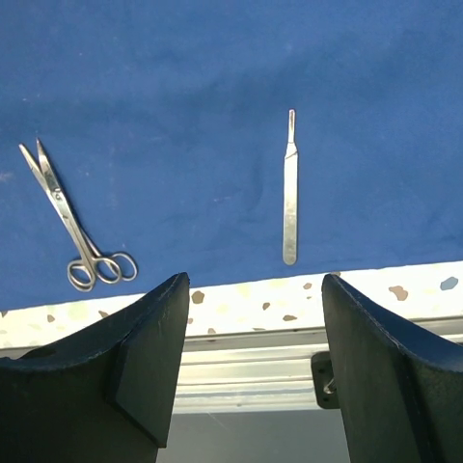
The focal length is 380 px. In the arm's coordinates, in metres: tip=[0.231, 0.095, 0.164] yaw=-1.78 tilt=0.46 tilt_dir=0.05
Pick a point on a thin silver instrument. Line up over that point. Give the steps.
Thin silver instrument: pixel (290, 185)
Where the gripper would land: (282, 177)
Gap right in the image ≈ 0.006 m
Gap up in the image ≈ -0.006 m
Image right, in the arm's axes = (cos(yaw), sin(yaw)) = (cos(-1.78), sin(-1.78)) = (-0.208, -0.978)
Image up, in the arm's axes = (-sin(yaw), cos(yaw)) = (0.978, -0.208)
Move = gap right × image right + gap up × image up = 0.006 × (-0.208, -0.978) + (-0.006) × (0.978, -0.208) = (-0.007, -0.005) m
Goal = tip + move = (0.231, 0.095) + (-0.007, -0.005) = (0.224, 0.090) m
Length of the move = √((-0.007)² + (-0.005)²) = 0.009 m
Lined up before the move (within 0.02 m)? 0.009 < 0.02, so yes
